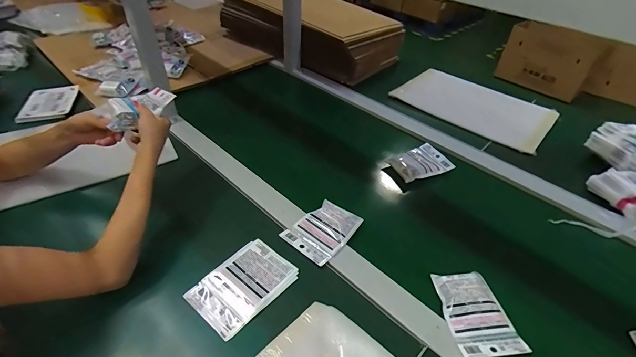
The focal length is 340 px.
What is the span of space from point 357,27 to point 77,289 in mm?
1210

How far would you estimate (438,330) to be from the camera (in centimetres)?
48.5

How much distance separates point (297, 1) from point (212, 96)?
378 millimetres

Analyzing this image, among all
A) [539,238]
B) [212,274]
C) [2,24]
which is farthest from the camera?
[2,24]

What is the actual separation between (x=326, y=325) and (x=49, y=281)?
1.228 feet

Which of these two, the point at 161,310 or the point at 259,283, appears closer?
the point at 259,283

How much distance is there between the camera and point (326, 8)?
3.773ft

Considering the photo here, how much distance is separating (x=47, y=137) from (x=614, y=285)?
107.8 cm

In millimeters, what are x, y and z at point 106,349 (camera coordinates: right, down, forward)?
(-358, 290, 573)

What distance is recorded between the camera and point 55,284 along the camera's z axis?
448 mm

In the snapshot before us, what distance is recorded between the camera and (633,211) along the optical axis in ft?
2.14

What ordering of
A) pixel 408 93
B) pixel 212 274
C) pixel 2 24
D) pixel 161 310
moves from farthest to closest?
pixel 2 24 → pixel 408 93 → pixel 161 310 → pixel 212 274

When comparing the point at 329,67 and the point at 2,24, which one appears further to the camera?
the point at 2,24

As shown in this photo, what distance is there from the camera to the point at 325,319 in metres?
0.48

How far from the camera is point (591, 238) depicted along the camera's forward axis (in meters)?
0.67

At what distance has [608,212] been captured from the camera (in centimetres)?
68.0

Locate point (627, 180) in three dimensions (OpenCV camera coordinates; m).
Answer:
(0.623, 0.005, 0.680)

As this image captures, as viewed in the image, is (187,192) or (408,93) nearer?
(187,192)

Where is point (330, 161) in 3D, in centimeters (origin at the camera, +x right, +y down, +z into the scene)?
(3.8, -4.8, 98.8)

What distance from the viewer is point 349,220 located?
2.042 feet

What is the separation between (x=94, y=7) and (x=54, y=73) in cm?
36.8

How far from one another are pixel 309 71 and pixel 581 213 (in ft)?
2.67

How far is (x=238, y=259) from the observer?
566mm
